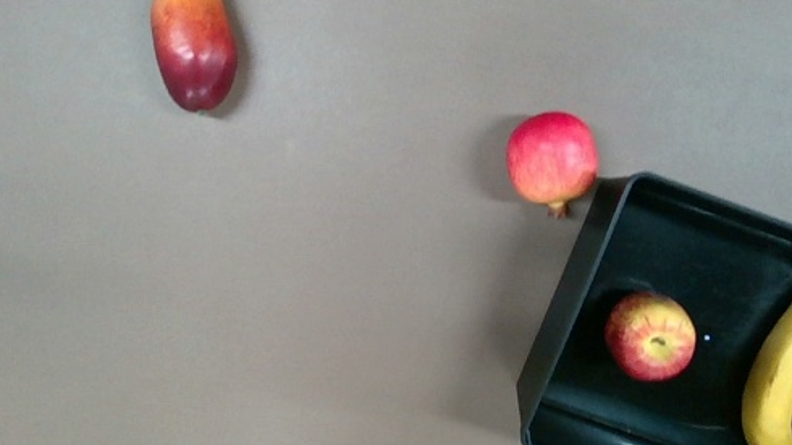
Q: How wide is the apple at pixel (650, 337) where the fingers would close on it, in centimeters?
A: 7.8 cm
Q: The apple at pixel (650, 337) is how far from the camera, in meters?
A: 0.527 m
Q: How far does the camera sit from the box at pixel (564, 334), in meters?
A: 0.498 m
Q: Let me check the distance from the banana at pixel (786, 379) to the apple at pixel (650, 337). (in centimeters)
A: 14.0 cm
